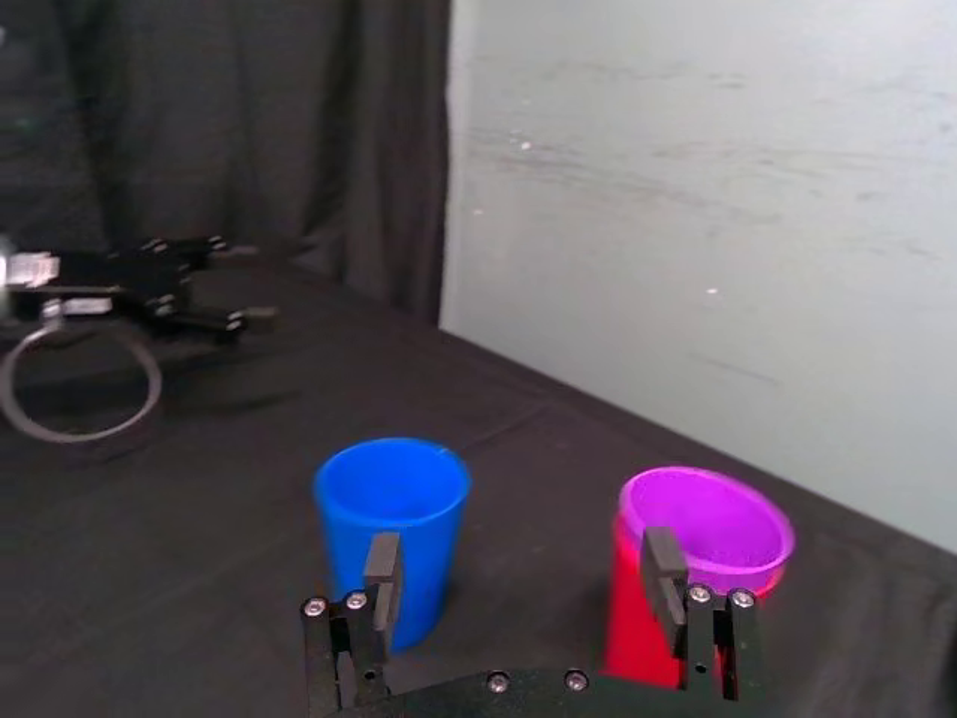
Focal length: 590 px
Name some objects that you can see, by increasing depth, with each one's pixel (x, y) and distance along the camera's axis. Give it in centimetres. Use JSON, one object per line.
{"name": "purple plastic cup", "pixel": [731, 536], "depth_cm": 25.6}
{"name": "red plastic cup", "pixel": [730, 536], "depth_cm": 25.7}
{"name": "blue plastic cup", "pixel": [417, 489], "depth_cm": 29.2}

